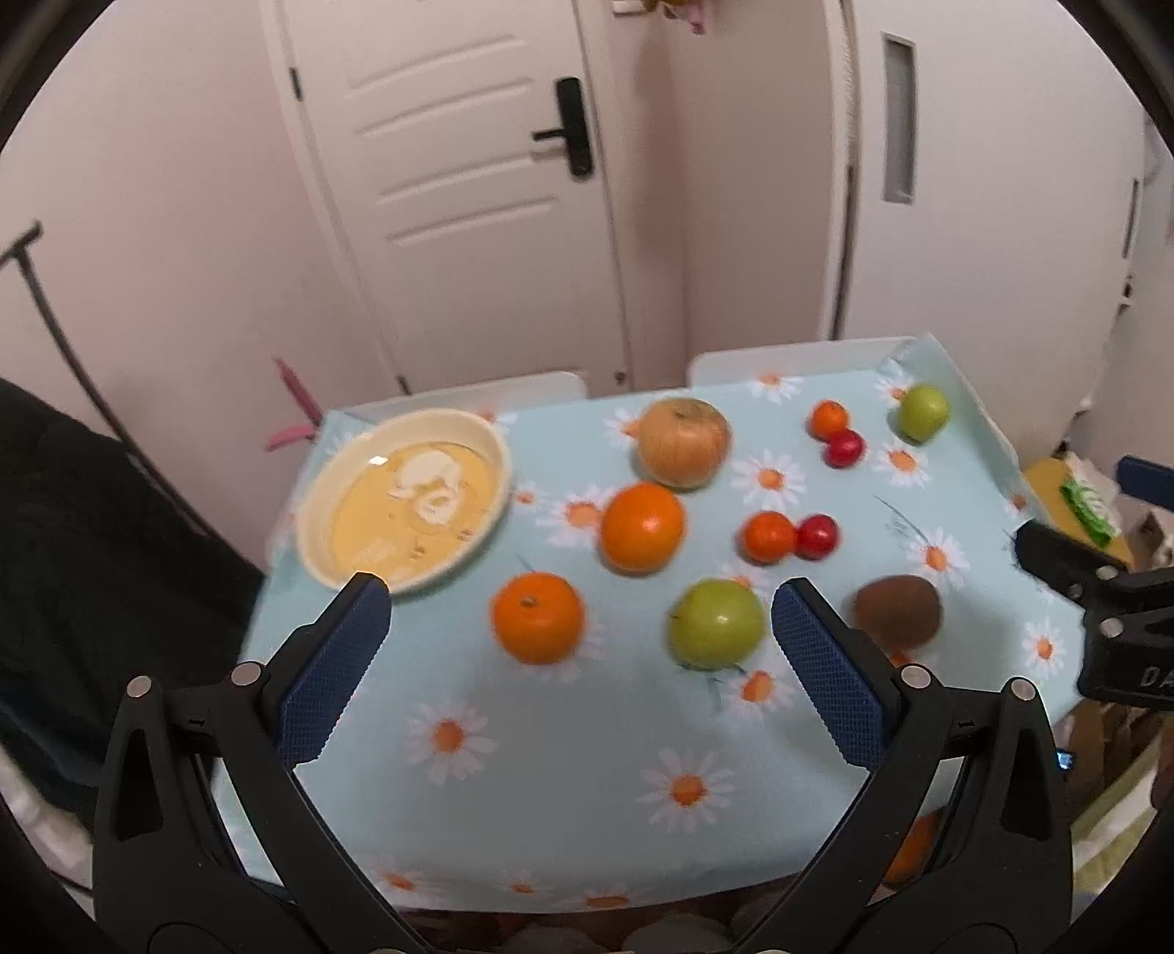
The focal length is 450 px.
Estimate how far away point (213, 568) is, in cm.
44.3
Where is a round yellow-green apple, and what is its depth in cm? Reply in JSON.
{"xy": [716, 624], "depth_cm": 21.9}
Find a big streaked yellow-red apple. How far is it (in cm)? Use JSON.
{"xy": [684, 442], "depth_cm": 30.9}
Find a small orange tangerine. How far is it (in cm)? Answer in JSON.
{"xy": [769, 536], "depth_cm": 27.3}
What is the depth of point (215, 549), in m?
0.456
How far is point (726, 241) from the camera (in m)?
0.768
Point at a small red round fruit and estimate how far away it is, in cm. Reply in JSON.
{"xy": [817, 536], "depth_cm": 27.1}
